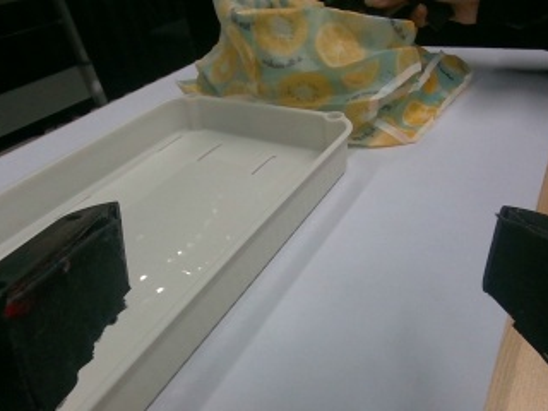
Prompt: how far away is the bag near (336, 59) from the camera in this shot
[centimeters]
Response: The depth is 30.4 centimeters.

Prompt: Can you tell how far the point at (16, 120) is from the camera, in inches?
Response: Roughly 58.7 inches.

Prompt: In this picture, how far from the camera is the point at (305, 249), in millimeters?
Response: Depth: 243 millimeters.

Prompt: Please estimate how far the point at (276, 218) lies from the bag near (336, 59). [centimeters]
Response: Roughly 15.9 centimeters.

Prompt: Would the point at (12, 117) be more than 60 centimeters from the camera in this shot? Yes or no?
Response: Yes.

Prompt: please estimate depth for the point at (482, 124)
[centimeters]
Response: Depth: 34.1 centimeters.

